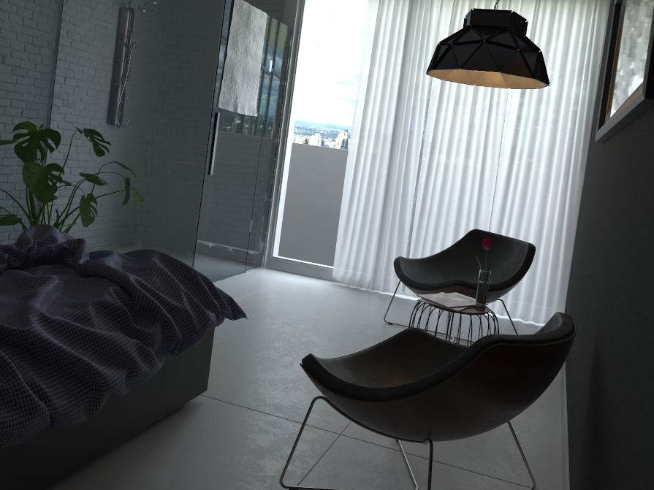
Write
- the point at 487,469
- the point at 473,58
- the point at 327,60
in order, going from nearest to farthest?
the point at 487,469 → the point at 473,58 → the point at 327,60

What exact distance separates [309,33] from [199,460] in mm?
4043

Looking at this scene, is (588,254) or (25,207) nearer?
(588,254)

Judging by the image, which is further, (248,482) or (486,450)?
(486,450)

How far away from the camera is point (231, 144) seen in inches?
188

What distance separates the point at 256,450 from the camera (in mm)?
2470

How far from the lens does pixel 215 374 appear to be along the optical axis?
10.3 ft

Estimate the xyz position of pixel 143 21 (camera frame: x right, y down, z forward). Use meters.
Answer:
(-1.33, -1.61, 4.56)

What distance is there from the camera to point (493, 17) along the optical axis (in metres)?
2.95

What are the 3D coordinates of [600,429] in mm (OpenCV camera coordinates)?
(675, 452, 1636)

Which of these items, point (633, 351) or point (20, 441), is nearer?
point (633, 351)

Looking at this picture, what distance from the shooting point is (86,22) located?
4721 mm

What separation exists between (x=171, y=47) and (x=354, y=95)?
63.3 inches

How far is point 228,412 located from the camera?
2750 mm

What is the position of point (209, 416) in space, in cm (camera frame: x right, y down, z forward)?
(-47, 69, 269)

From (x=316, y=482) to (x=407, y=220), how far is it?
3.16 m

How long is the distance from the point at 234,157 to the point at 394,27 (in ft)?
5.48

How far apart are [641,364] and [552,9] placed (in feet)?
13.6

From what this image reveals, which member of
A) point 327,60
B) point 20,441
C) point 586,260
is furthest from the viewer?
point 327,60

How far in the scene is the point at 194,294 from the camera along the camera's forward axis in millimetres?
2469

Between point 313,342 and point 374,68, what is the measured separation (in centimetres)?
246

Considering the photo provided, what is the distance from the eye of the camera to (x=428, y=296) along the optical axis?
3321 millimetres

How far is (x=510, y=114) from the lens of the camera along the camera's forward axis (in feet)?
15.9
